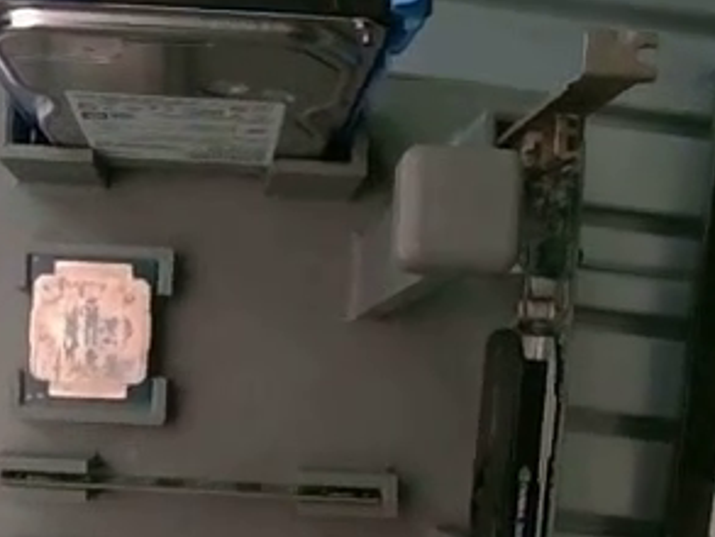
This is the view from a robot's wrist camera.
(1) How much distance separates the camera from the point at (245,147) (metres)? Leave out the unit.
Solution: 0.322
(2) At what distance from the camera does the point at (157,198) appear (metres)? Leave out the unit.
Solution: 0.360
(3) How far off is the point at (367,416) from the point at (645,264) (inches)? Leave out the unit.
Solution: 4.9
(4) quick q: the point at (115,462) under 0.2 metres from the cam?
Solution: no
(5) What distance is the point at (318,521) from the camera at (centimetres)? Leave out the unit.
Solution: 35.3
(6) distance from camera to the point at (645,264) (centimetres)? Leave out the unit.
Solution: 39.1
